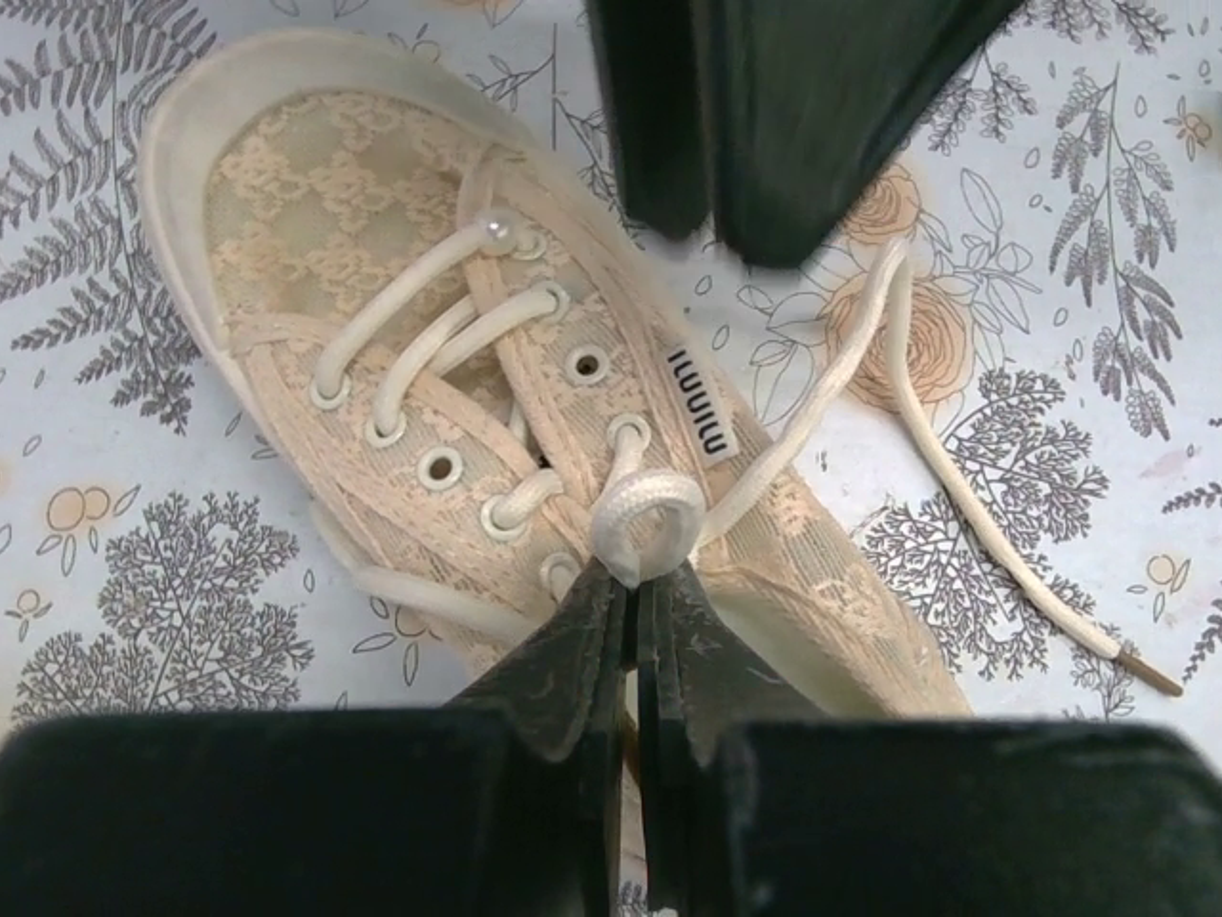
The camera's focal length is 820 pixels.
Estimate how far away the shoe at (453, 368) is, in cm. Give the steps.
Actual size: about 18.3 cm
Edges: (140, 202), (916, 615)
Apparent size = sqrt((916 - 140)^2 + (615 - 202)^2) = 879 px
Distance from the camera = focal length * actual size / apparent size = 820 * 18.3 / 879 = 17.1 cm
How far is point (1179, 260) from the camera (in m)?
0.229
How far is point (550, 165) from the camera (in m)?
0.181
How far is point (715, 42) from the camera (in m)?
0.085
